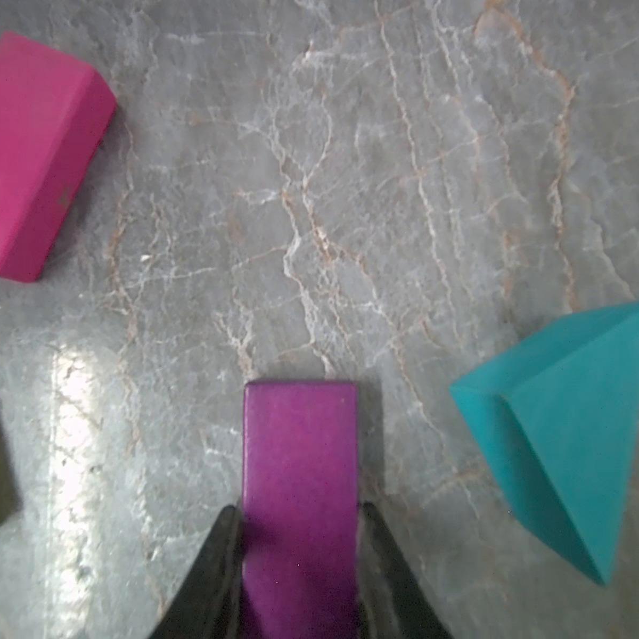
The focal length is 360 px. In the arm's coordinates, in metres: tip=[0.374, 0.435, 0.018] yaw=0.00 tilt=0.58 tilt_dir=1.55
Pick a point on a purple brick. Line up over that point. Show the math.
Purple brick: pixel (298, 443)
Where the gripper would land: (299, 522)
Offset right in the picture ~ -0.001 m
Offset up in the picture ~ 0.021 m
Picture right, in the arm's axes = (cos(yaw), sin(yaw)) = (cos(0.00), sin(0.00)) = (1.000, 0.000)
Picture up, in the arm's axes = (-sin(yaw), cos(yaw)) = (0.000, 1.000)
Move = offset right * picture right + offset up * picture up = -0.001 * (1.000, 0.000) + 0.021 * (0.000, 1.000) = (-0.001, 0.021) m
New position = tip + move = (0.374, 0.435) + (-0.001, 0.021) = (0.373, 0.456) m
Length of the move = sqrt((-0.001)**2 + 0.021**2) = 0.021 m
Lined up already (within 0.02 m)? 0.021 >= 0.02, so no
